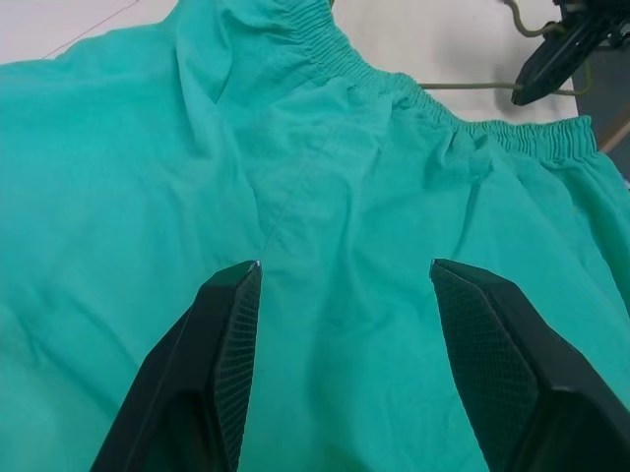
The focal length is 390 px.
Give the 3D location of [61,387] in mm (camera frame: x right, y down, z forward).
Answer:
(-88, 53, 133)

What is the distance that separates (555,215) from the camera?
0.727 ft

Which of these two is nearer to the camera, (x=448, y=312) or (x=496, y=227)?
(x=448, y=312)

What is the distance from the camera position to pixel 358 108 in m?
0.242

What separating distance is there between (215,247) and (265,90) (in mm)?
121

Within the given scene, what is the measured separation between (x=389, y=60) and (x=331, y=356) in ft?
0.867

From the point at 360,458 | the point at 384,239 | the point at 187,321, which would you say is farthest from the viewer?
the point at 384,239

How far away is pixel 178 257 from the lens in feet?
0.546

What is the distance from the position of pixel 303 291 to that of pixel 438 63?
0.874ft

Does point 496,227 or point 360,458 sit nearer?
point 360,458

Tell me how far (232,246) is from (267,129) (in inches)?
3.30

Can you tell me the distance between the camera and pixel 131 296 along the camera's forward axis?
0.155 m

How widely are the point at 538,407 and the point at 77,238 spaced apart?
0.577 feet

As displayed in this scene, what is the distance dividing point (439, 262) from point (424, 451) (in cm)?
8.1

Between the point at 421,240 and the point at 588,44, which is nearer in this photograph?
the point at 421,240

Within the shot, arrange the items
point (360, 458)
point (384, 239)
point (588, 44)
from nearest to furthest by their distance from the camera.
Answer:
point (360, 458) → point (384, 239) → point (588, 44)

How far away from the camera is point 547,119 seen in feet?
1.019

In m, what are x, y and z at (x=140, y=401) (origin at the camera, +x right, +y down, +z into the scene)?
(-0.028, 0.026, 0.060)

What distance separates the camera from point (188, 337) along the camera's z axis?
6.9 centimetres

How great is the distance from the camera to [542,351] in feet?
0.208

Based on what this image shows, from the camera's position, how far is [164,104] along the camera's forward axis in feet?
0.720

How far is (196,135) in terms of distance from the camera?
199 mm

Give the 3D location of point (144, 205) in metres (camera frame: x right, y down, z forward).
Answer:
(-0.080, -0.015, 0.180)
